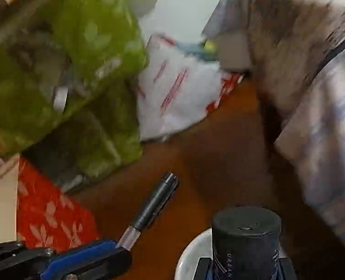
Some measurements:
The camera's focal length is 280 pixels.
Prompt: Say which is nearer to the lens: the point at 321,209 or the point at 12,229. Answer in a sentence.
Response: The closer one is the point at 321,209.

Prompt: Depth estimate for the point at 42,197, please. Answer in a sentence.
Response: I'd say 585 millimetres.

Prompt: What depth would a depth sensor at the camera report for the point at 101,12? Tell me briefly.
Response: Close to 494 millimetres.

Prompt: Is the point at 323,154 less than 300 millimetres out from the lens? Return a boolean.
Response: True

